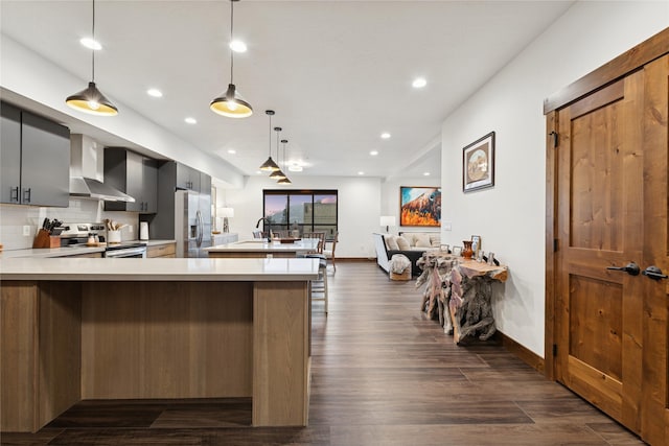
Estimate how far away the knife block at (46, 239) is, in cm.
362.3
